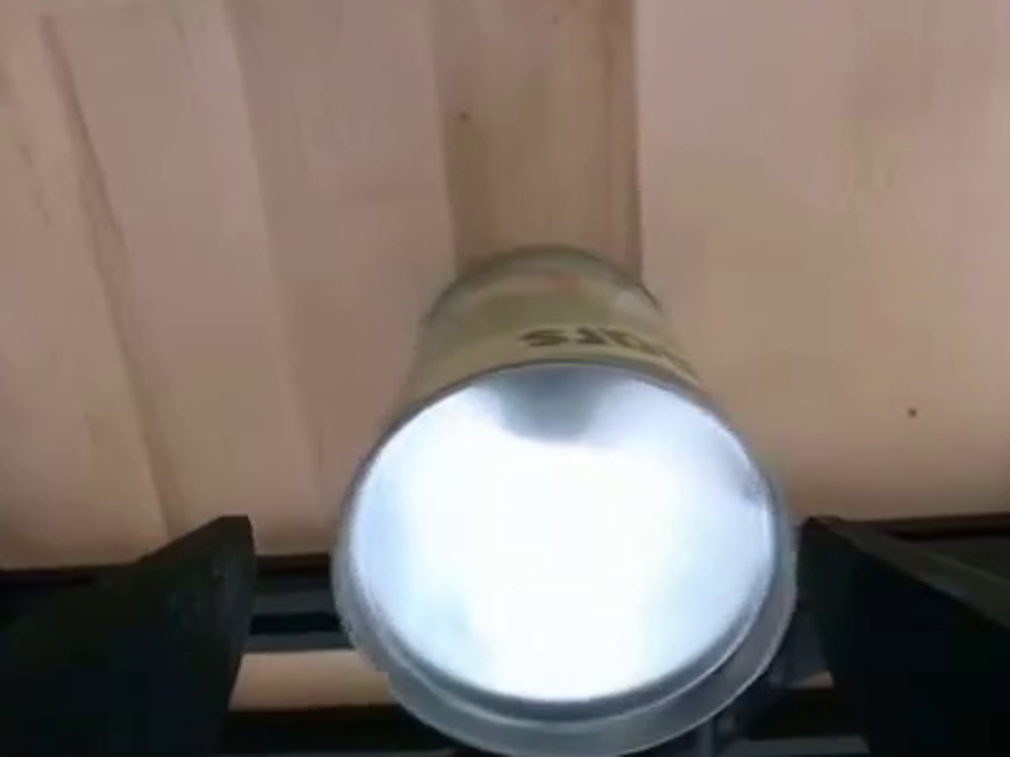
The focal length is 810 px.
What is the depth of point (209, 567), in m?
0.089
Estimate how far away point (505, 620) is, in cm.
12.9
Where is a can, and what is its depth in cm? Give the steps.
Position in the image: (565, 560)
Edge pixels: (355, 646), (717, 412)
Size in the image = sqrt((717 - 355)**2 + (646 - 412)**2) = 431 px
Real size ~ 6.8 cm
Distance from the camera = focal length * real size / size in the image = 810 * 6.8 / 431 = 12.8 cm
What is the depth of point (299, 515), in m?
0.238
